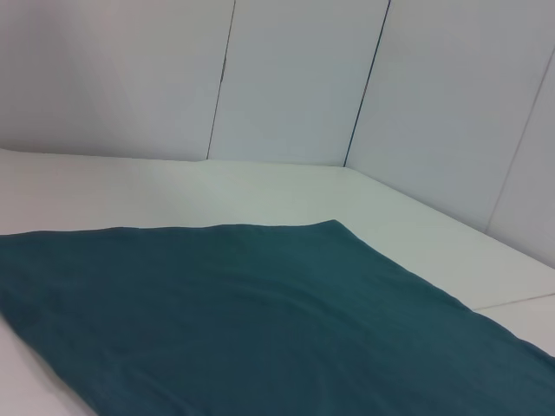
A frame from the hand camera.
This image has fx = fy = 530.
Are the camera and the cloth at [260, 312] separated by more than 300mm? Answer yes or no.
Yes.
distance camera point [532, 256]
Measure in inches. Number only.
36.5
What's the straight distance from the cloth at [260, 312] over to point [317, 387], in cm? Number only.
11.5
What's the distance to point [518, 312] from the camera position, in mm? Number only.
680
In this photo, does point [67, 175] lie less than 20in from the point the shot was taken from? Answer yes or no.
No.
